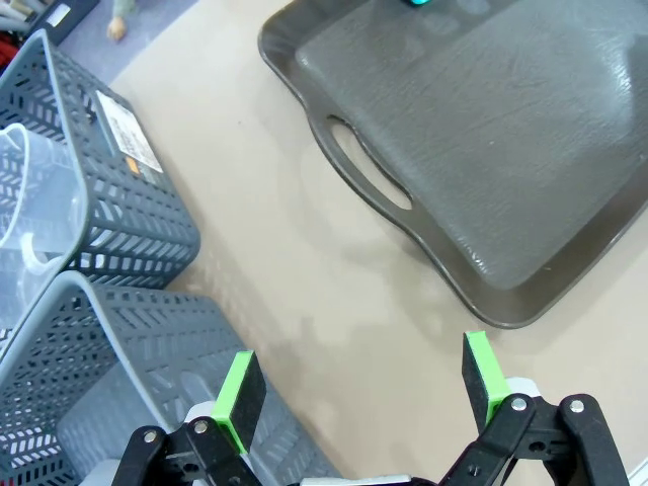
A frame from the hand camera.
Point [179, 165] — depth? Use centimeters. Approximately 28.9 cm.
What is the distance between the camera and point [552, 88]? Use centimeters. Looks like 21.9 cm.
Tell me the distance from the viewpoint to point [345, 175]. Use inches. It's 8.4 in away.
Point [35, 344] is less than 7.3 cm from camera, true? No.
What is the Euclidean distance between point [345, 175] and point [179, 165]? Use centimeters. Straight line: 15.8 cm.
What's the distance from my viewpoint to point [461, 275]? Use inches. 8.3 in, roughly.
